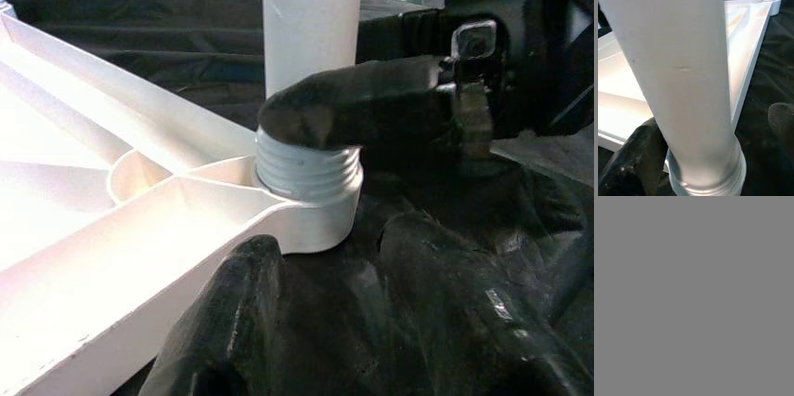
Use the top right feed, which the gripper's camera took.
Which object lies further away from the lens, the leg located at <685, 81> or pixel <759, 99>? pixel <759, 99>
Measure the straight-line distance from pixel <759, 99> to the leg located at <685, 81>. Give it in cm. ~15.1 cm
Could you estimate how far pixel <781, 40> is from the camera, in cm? ~30.1 cm
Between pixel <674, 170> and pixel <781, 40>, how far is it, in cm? ~31.3 cm
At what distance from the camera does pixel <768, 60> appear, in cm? ~25.4 cm
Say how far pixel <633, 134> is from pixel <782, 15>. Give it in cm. ~47.2 cm
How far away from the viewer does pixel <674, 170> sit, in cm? ~8.3 cm
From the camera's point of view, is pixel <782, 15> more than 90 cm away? no
